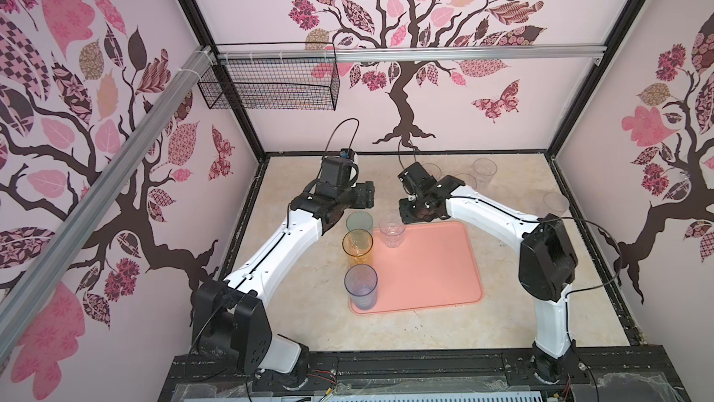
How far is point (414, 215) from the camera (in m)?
0.812
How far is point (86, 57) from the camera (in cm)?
56.2
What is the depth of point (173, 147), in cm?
78.3
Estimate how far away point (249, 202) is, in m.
1.153
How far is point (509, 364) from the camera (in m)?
0.764
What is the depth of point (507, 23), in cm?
89.9
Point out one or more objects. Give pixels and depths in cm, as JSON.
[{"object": "clear cup", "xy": [482, 171], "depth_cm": 112.7}, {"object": "blue plastic cup", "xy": [361, 279], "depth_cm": 80.3}, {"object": "black base rail", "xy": [617, 375], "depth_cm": 75.2}, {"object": "black wire basket", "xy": [241, 77], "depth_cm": 96.1}, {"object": "clear dotted cup right row", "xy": [556, 202], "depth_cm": 100.7}]
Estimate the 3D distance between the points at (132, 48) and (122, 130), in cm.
18.3
